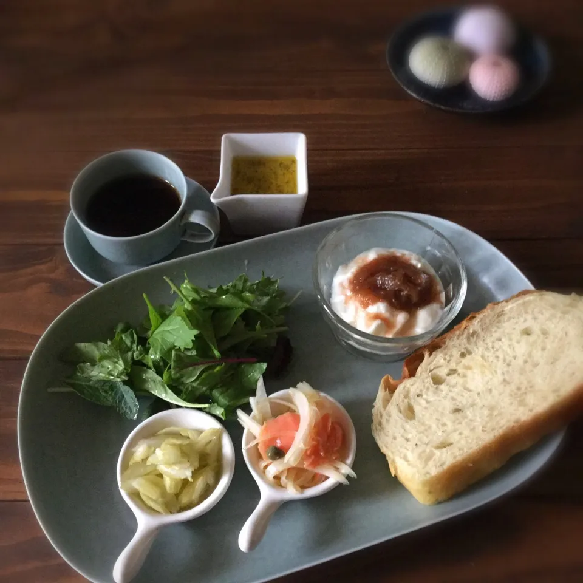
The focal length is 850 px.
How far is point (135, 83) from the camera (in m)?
0.65
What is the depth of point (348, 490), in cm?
46.9
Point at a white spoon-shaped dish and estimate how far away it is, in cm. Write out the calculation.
Position in the image: (280, 492)
Edge pixels: (238, 546), (343, 407)
Apparent size = sqrt((343 - 238)^2 + (546 - 407)^2) = 174 px
True size: about 9.1 cm
Depth = focal length * true size / apparent size = 850 * 9.1 / 174 = 44.5 cm
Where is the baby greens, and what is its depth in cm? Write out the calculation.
Position in the image: (185, 351)
Edge pixels: (74, 390), (283, 315)
Apparent size = sqrt((283 - 74)^2 + (390 - 315)^2) = 222 px
True size: about 12.7 cm
Depth = focal length * true size / apparent size = 850 * 12.7 / 222 = 48.6 cm
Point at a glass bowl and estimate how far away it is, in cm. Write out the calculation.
Position in the image: (388, 239)
Edge pixels: (322, 311), (451, 244)
Apparent size = sqrt((451 - 322)^2 + (311 - 244)^2) = 145 px
True size: about 9.0 cm
Depth = focal length * true size / apparent size = 850 * 9.0 / 145 = 52.8 cm
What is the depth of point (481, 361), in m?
0.49
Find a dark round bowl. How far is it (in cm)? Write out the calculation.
Position in the image: (462, 92)
Edge pixels: (387, 53), (546, 78)
Apparent size = sqrt((546 - 387)^2 + (78 - 53)^2) = 161 px
True size: about 12.2 cm
Depth = focal length * true size / apparent size = 850 * 12.2 / 161 = 64.4 cm
